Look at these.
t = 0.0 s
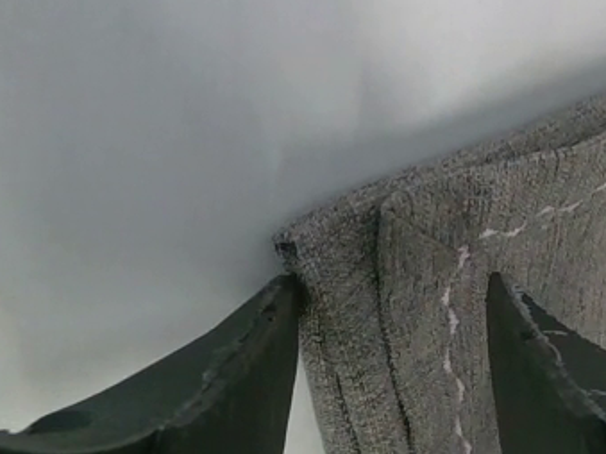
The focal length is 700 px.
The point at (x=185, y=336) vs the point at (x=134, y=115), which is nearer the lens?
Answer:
the point at (x=134, y=115)
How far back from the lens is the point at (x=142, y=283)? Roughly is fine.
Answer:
138 mm
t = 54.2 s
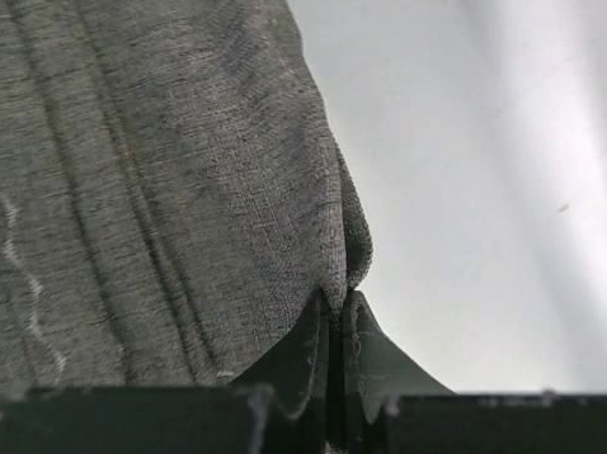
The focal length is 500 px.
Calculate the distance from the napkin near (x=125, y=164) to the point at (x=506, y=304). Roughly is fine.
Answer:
190 mm
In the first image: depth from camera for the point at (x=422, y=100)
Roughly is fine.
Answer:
147 mm
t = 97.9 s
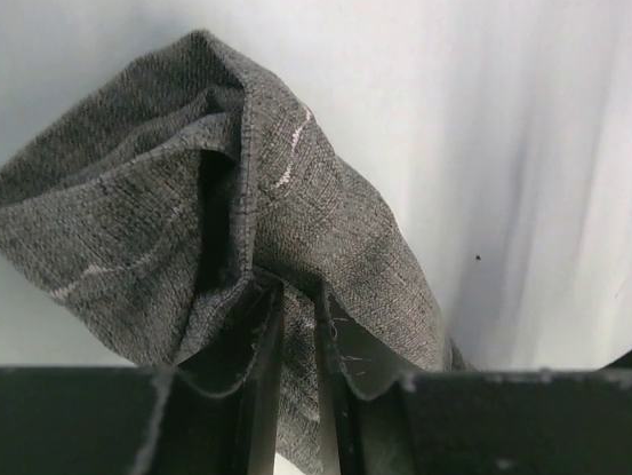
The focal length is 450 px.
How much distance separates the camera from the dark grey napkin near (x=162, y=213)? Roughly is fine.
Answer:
109 mm
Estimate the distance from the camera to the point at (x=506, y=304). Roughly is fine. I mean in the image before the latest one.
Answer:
244 mm
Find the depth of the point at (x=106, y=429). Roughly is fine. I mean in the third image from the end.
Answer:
73 mm
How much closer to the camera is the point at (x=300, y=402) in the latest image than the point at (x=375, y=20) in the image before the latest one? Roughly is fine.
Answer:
52 mm
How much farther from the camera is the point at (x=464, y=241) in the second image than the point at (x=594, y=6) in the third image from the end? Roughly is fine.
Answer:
67 mm
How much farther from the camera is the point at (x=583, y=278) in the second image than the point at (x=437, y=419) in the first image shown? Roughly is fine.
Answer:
91 mm
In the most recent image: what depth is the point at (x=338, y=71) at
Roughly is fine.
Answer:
152 mm
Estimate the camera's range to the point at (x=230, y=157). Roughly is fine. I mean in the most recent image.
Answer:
112 mm
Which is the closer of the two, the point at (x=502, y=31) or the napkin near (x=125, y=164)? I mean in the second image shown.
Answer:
the napkin near (x=125, y=164)
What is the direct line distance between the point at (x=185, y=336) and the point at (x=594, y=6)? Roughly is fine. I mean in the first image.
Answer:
121 mm
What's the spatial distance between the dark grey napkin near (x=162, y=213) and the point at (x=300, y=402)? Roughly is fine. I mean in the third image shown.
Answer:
75 mm
